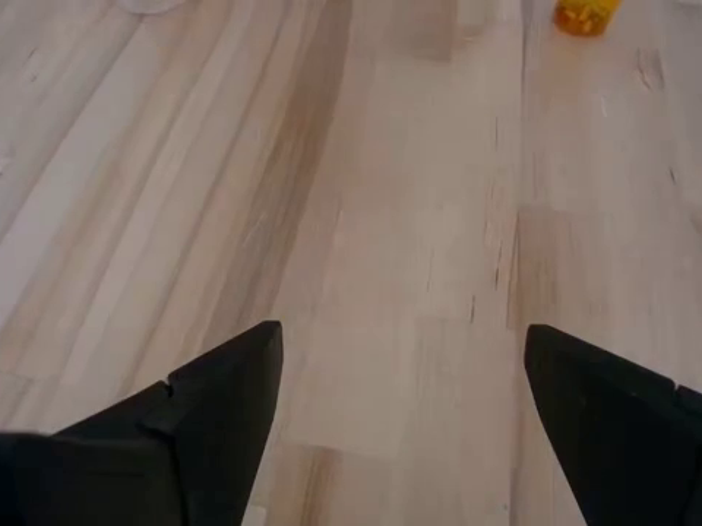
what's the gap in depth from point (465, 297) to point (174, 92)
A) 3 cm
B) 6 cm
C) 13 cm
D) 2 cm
B) 6 cm
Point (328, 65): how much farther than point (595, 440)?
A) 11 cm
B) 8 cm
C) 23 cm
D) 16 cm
C) 23 cm
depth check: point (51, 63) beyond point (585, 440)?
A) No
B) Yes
B) Yes
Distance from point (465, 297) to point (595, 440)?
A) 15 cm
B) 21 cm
A) 15 cm
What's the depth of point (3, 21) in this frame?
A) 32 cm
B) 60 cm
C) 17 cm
A) 32 cm
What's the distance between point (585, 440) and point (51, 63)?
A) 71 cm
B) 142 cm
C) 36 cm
C) 36 cm
